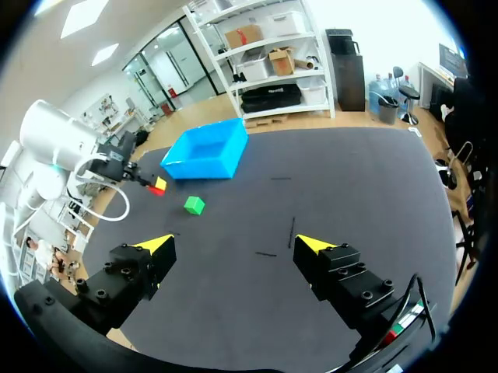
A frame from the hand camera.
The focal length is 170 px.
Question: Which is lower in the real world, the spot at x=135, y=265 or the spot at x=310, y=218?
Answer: The spot at x=310, y=218.

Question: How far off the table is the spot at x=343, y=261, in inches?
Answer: 7.2 inches.

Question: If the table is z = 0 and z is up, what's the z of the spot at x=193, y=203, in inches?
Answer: 1.1 inches.

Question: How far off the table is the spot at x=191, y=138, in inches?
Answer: 1.7 inches.

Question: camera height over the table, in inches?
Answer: 10.6 inches.

